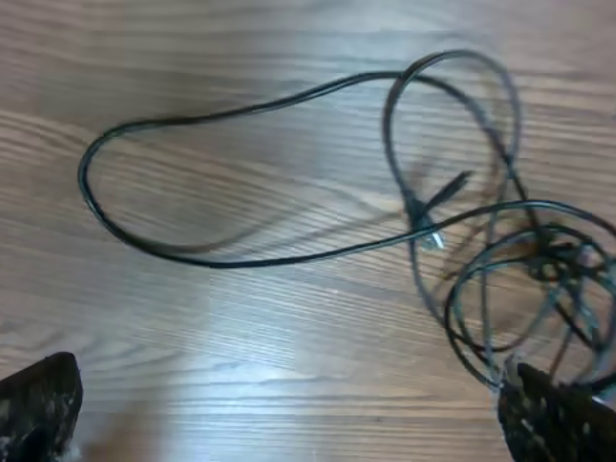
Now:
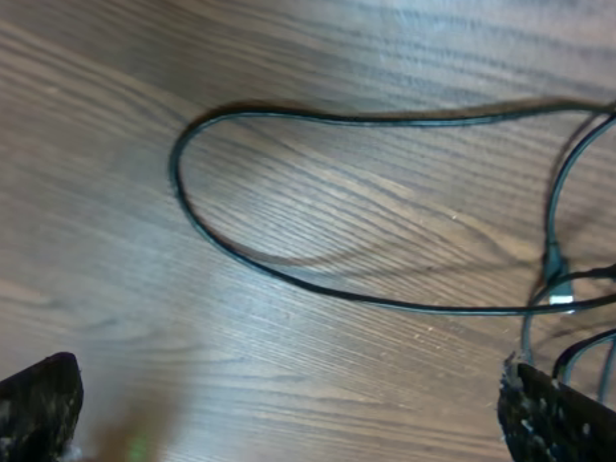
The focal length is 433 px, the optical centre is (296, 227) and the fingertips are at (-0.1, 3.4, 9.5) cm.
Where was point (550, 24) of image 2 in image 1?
[337, 22]
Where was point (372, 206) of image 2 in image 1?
[250, 187]
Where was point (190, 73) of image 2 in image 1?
[82, 107]
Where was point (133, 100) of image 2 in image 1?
[44, 135]
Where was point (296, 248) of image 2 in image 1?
[198, 236]
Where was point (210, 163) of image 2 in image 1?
[112, 175]
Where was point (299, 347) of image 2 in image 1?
[226, 331]
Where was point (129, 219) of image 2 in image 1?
[56, 235]
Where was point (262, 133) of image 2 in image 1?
[146, 143]
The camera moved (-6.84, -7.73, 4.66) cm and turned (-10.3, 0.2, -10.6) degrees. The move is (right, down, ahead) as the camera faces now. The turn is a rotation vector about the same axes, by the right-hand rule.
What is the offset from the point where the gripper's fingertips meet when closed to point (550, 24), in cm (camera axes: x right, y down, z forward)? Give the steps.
Match in image 1: (337, 22)
Lens distortion: small
Corrected for the turn = (337, 22) rotated by (10.3, -0.2, 10.6) degrees = (389, -70)
Parallax in x = 389 - 550 = -161 px
Pixels from centre = 389 - 296 = 93 px
Depth = (focal length * move right - pixels from centre * move ahead) / parallax = (433 * (-6.84) - 93 * 4.66) / (-161) = (-2961.72 - 433.38) / (-161) = -3395.1 / (-161) = 21.1 cm
Right of the camera ~ 12.6 cm
Down from the camera ~ -10.0 cm
Offset = (right, down, depth) - fingertips = (12.6, -10.0, 21.1) - (-0.1, 3.4, 9.5) = (12.7, -13.4, 11.6) cm
If I closed now, would that point be between the fingertips? no
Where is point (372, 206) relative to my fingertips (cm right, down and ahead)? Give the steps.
Match in image 1: (250, 187)
Lens distortion: small
Corrected for the turn = (250, 187) rotated by (10.3, -0.2, 10.6) degrees = (263, 98)
Parallax in x = 263 - 372 = -109 px
Pixels from centre = 263 - 296 = -33 px
Depth = (focal length * move right - pixels from centre * move ahead) / parallax = (433 * (-6.84) - (-33) * 4.66) / (-109) = (-2961.72 - (-153.78)) / (-109) = -2807.94 / (-109) = 25.8 cm
Right of the camera = (x - centre x) * depth / focal length = (372 - 296) * 25.8 / 433 = 4.5 cm
Down from the camera = (y - centre y) * depth / focal length = (206 - 227) * 25.8 / 433 = -1.3 cm
Offset = (right, down, depth) - fingertips = (4.5, -1.3, 25.8) - (-0.1, 3.4, 9.5) = (4.6, -4.7, 16.3) cm
If I closed now, would that point be between the fingertips? no
